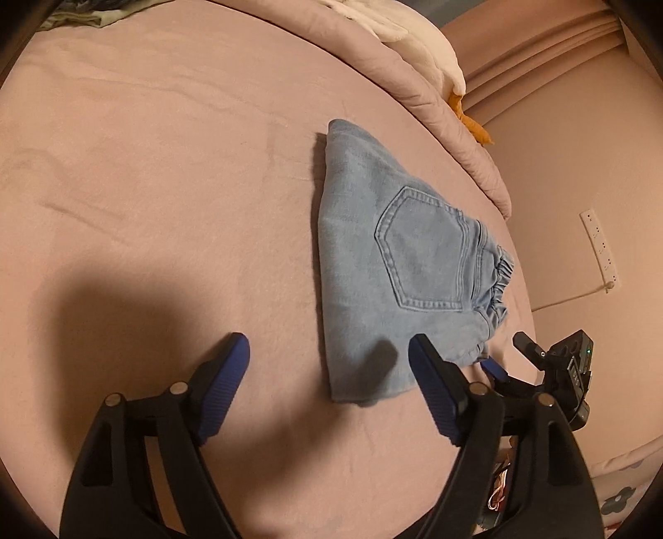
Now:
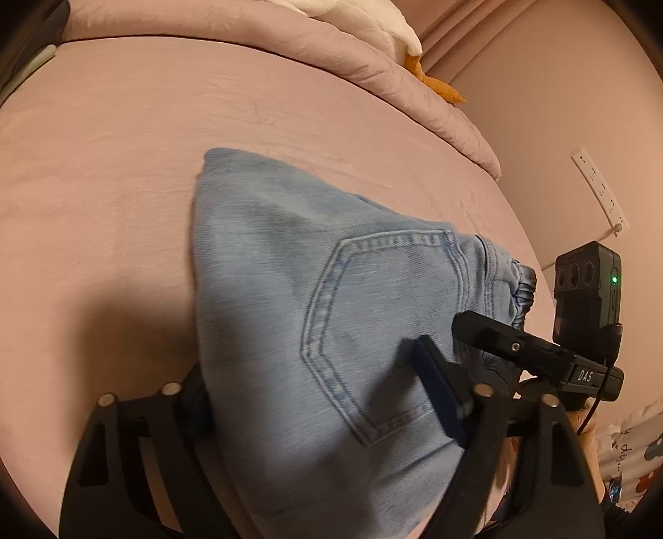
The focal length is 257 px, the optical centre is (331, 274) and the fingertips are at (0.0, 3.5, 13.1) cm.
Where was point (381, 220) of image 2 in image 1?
[424, 185]
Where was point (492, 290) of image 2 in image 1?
[482, 255]
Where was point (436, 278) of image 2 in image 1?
[450, 227]
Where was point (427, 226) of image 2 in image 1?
[444, 202]
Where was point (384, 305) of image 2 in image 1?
[421, 231]
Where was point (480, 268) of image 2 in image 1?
[476, 237]
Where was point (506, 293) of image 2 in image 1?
[491, 261]
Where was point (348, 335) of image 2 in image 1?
[400, 236]
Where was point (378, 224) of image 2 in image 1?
[423, 187]
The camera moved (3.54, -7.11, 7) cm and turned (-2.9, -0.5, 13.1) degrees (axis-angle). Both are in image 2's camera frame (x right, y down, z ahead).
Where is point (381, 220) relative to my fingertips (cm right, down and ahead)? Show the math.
Same point in image 1: (424, 185)
Lens distortion: too large to triangulate
Depth by eye ≈ 11.8 cm
Right of the camera = (x - centre x) * depth / focal length = (381 - 331) * 11.8 / 257 = 2.3 cm
Down from the camera = (y - centre y) * depth / focal length = (220 - 274) * 11.8 / 257 = -2.5 cm
Offset = (right, down, depth) - fingertips = (2.3, -2.5, 11.8) - (0.0, 3.5, 13.1) = (2.3, -6.0, -1.3) cm
Between the fingers? no
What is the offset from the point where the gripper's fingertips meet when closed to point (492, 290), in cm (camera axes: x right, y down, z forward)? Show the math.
Same point in image 1: (482, 255)
Lens distortion: too large to triangulate
Depth by eye ≈ 14.0 cm
Right of the camera ≈ 10.2 cm
Down from the camera ≈ 1.0 cm
Offset = (right, down, depth) - fingertips = (10.2, 1.0, 14.0) - (0.0, 3.5, 13.1) = (10.2, -2.5, 0.9) cm
Between the fingers? no
